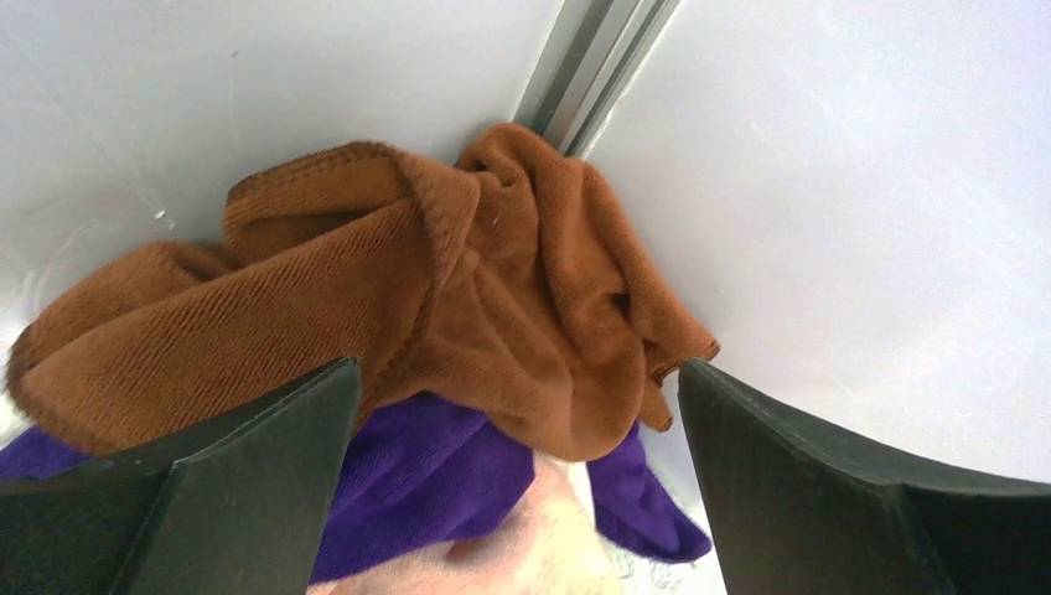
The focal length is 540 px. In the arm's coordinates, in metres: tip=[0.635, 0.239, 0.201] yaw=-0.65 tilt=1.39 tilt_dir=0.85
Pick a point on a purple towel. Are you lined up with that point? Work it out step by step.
Purple towel: pixel (423, 476)
Where the gripper would land if lowered vertically: (459, 431)
Error right in the picture ≈ -0.011 m
Error up in the picture ≈ -0.016 m
Picture right, in the arm's axes = (cos(yaw), sin(yaw)) = (cos(-0.65), sin(-0.65)) = (0.796, -0.605)
Picture up, in the arm's axes = (-sin(yaw), cos(yaw)) = (0.605, 0.796)
Move = error right × picture right + error up × picture up = -0.011 × (0.796, -0.605) + (-0.016) × (0.605, 0.796) = (-0.018, -0.006) m
Target = tip + move = (0.635, 0.239) + (-0.018, -0.006) = (0.617, 0.233) m
Distance to move = √((-0.018)² + (-0.006)²) = 0.019 m
Lined up (within 0.02 m)? 0.019 < 0.02, so yes
